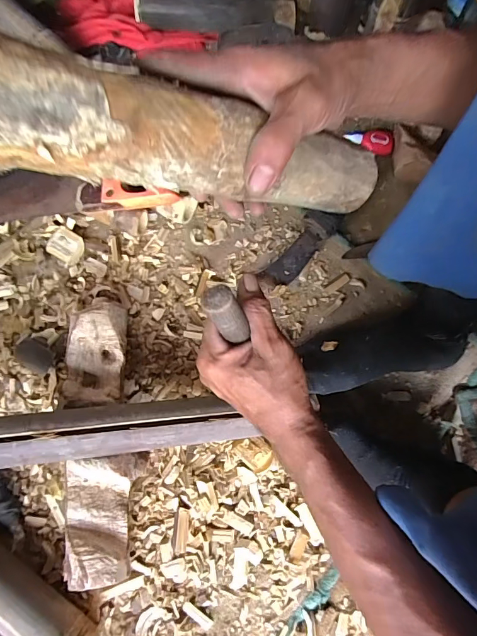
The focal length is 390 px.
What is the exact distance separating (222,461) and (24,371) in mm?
297

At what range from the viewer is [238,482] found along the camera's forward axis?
49.9cm

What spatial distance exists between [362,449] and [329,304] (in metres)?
0.214

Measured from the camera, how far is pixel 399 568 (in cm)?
25.7

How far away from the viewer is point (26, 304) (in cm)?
55.8

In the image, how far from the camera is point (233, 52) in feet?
0.840

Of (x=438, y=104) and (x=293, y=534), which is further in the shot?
(x=293, y=534)

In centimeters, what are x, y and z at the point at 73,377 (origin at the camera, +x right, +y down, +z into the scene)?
(-21.5, 8.0, 50.1)

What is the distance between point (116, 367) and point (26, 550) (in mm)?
241

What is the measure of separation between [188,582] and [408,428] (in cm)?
34.2

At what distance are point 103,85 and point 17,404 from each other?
0.450 m

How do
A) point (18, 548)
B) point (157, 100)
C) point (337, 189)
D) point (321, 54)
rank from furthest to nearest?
point (18, 548), point (337, 189), point (321, 54), point (157, 100)

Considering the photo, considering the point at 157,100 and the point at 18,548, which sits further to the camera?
the point at 18,548

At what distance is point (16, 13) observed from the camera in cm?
58.7

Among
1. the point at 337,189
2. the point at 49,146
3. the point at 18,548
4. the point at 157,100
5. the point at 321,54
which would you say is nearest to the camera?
the point at 49,146

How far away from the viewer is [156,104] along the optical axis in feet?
0.737

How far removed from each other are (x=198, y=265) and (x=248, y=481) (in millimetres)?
316

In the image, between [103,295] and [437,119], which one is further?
[103,295]

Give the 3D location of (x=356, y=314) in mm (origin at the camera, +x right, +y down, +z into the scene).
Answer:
(173, -2, 578)

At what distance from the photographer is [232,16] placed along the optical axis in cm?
67.0

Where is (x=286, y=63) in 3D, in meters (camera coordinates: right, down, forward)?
(0.030, -0.161, 0.256)

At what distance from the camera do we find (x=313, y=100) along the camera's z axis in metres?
0.251

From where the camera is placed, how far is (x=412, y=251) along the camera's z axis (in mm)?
356
